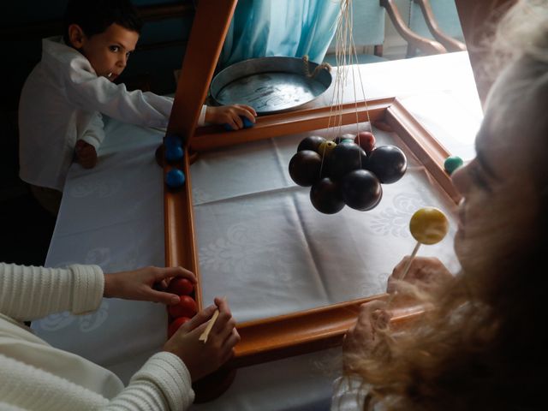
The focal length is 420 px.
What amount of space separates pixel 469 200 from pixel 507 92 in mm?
121

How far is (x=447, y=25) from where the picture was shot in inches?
78.2

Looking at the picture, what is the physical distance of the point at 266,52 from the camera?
1.58 m

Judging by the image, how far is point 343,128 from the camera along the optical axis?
963 millimetres

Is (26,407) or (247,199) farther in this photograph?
(247,199)

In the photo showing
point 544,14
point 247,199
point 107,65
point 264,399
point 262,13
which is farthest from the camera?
point 262,13

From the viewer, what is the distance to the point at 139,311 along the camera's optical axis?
0.63 meters

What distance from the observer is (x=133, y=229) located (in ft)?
2.55

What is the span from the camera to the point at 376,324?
0.55 metres

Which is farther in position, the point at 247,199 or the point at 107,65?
the point at 107,65

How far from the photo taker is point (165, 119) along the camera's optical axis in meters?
1.01

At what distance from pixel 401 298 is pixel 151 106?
28.2 inches

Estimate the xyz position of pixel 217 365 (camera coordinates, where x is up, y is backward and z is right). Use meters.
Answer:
(-0.20, -0.52, -0.07)

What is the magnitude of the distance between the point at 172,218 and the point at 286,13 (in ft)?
3.64

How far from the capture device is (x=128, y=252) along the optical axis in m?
0.73

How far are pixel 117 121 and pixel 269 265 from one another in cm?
67

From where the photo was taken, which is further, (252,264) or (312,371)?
(252,264)

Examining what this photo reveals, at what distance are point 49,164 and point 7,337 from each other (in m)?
0.65

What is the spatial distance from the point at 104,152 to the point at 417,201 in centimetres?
71

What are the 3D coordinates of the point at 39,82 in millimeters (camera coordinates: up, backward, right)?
(309, -1058, -589)

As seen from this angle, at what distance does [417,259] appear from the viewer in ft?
2.05

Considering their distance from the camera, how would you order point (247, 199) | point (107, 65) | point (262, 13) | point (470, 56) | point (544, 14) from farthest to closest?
point (262, 13) > point (107, 65) > point (247, 199) > point (470, 56) > point (544, 14)

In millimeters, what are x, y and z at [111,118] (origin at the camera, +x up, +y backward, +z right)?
(232, -1124, -434)
